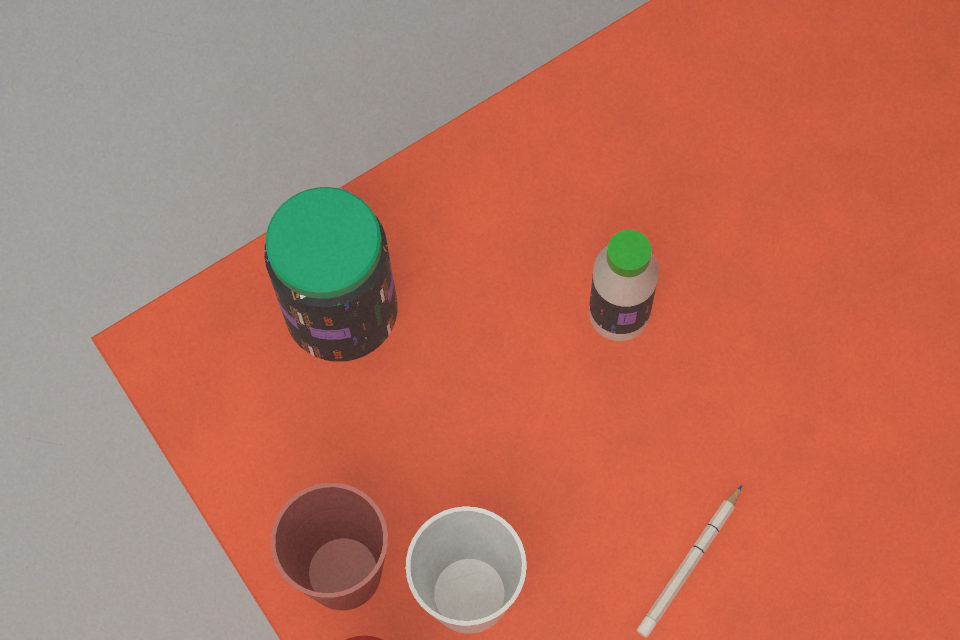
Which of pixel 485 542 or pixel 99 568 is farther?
pixel 99 568

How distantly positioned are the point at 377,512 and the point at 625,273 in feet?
0.768

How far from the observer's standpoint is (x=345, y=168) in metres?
2.004

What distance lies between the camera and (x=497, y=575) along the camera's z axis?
1.207 metres

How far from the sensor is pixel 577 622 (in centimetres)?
119.8

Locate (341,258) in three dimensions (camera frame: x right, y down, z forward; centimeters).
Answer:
(-9.3, -4.1, 115.1)

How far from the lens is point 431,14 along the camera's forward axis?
6.809 ft

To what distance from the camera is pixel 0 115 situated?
2.037 m

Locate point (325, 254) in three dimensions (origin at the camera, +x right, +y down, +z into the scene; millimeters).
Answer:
(-104, -44, 1152)

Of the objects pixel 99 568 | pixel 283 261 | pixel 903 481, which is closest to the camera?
pixel 283 261

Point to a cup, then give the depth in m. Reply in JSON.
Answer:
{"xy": [331, 544], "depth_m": 1.217}

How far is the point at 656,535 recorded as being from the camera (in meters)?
1.219

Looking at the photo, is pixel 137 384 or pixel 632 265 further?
pixel 137 384

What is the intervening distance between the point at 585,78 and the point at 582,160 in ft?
0.236

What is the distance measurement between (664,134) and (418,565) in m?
0.405

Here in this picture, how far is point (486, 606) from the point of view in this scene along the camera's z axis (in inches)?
47.21

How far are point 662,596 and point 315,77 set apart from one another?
103.2cm

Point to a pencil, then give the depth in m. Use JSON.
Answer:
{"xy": [688, 565], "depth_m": 1.202}

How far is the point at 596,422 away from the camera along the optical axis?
1250 mm
